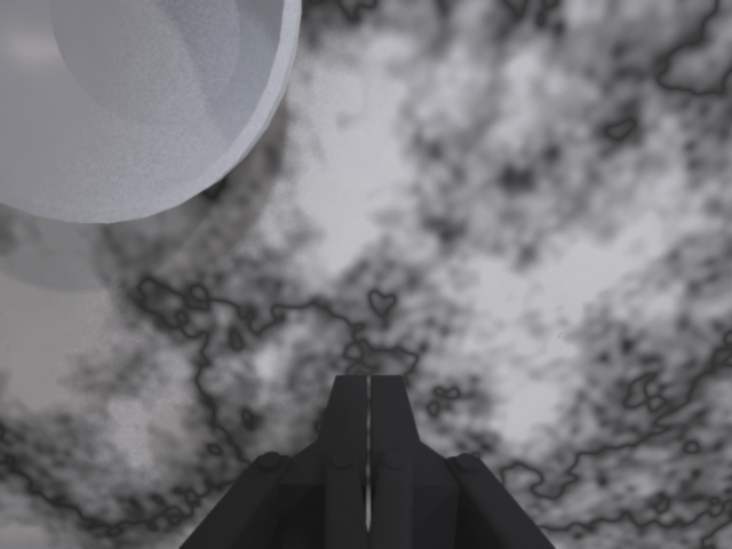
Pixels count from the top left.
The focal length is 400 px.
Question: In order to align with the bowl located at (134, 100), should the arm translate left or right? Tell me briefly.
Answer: For the bowl, it's left.

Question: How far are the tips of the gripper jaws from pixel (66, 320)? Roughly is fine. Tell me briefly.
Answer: Estimated at 5 in.

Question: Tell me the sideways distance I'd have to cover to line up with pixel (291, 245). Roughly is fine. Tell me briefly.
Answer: Around 1 in left.

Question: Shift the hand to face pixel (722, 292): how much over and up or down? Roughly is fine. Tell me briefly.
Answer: Move the gripper 5 in right and 1 in up.

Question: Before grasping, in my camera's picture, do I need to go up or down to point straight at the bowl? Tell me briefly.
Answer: Up, in the camera frame.

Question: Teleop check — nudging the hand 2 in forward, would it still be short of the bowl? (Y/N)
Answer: N

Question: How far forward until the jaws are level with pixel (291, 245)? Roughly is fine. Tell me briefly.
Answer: 1 in or so.

